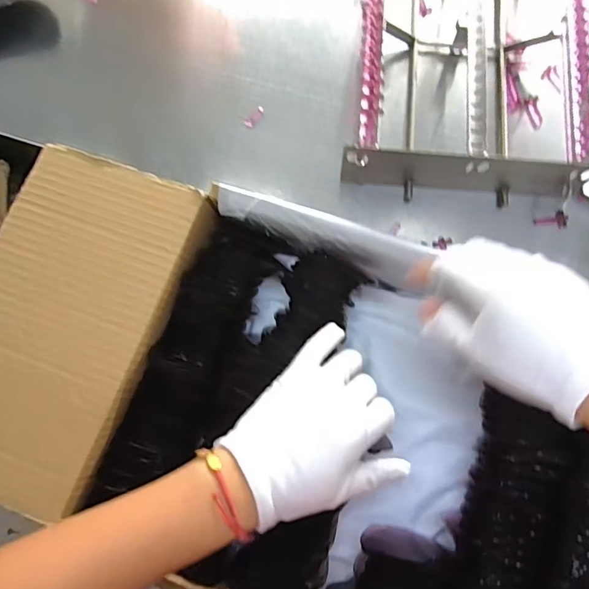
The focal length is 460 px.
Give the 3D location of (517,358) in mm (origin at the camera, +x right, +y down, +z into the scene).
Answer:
(122, 35, 238)

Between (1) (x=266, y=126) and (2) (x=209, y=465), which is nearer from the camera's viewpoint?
(2) (x=209, y=465)

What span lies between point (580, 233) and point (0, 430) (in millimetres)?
501

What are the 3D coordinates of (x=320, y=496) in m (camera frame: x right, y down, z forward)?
(0.018, 0.134, 0.303)

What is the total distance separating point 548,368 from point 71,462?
326 millimetres

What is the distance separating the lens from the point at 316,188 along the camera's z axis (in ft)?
1.368

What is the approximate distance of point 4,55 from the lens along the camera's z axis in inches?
19.78

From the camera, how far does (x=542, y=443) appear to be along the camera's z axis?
350mm

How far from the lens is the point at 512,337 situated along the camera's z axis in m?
0.239

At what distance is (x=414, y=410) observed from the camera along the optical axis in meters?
0.389

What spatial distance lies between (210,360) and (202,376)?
1.4cm

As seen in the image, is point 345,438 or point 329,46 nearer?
point 345,438

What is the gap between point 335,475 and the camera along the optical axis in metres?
0.302

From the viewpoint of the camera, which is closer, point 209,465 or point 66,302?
point 209,465

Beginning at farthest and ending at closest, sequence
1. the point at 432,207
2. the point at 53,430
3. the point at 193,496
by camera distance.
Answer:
the point at 432,207 → the point at 53,430 → the point at 193,496

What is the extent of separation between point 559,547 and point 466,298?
22.7 cm

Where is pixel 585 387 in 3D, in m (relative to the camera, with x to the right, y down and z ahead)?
(0.146, 0.047, 0.217)

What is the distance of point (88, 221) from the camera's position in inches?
15.18

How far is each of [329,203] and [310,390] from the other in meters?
0.173

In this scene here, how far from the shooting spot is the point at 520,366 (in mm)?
238

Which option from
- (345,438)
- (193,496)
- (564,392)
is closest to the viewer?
(564,392)

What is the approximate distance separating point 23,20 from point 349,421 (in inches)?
20.77

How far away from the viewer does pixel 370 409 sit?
0.330m
